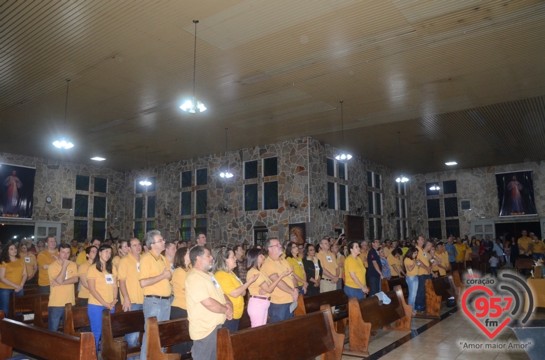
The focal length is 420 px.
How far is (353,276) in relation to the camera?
265 inches

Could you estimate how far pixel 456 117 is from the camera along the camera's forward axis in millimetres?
12883

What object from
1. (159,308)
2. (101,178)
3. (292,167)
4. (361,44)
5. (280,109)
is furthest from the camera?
(101,178)

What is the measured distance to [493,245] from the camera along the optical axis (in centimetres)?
1825

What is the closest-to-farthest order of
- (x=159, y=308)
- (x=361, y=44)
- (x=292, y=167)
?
1. (x=159, y=308)
2. (x=361, y=44)
3. (x=292, y=167)

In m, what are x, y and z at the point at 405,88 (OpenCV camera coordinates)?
(3.26, -2.25, 10.19)

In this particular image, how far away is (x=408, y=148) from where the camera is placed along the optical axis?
1666 cm

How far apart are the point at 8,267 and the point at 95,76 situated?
441 centimetres

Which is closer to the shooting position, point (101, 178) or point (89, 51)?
point (89, 51)

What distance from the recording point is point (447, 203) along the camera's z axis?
21.3 m

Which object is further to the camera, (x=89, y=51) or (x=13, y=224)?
(x=13, y=224)

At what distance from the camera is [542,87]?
10.2 meters

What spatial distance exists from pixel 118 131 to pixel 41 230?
6625mm

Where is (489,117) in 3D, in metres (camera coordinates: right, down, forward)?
(6.71, -1.93, 12.87)

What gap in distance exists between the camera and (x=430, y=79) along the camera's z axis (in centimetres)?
966

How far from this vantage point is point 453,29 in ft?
24.2

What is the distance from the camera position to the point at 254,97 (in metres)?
10.6

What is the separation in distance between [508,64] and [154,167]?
1511 centimetres

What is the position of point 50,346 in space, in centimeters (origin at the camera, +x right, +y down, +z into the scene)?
(-198, 149, 371)

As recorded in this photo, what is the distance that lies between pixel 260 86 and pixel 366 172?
9651 millimetres

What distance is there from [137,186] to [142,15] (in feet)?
46.7

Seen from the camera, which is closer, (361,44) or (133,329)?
(133,329)

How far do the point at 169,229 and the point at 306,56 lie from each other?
12.3m
